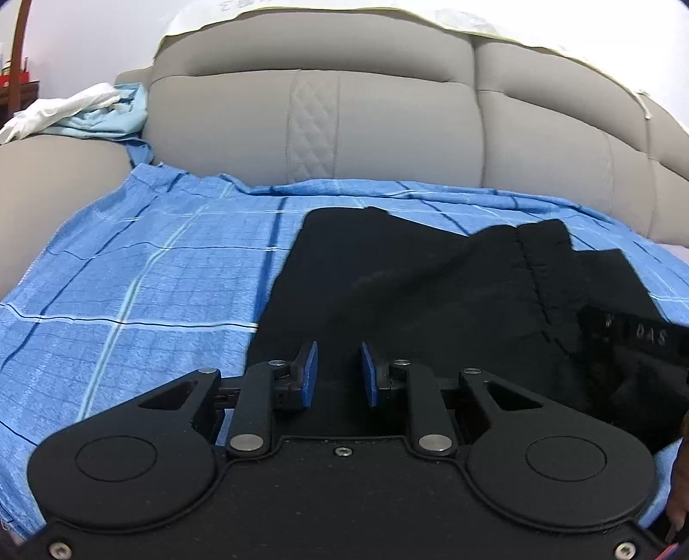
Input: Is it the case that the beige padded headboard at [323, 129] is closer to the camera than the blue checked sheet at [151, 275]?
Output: No.
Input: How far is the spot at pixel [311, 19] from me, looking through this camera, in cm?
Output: Estimated at 45.9 centimetres.
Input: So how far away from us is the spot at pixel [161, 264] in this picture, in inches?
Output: It's 9.3 inches away.
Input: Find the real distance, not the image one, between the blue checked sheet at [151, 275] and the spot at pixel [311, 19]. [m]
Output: approx 0.544 metres
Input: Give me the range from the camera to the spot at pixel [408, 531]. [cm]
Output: Close to 3.7 centimetres.
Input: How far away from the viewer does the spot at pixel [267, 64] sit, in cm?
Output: 49.0 centimetres or so.
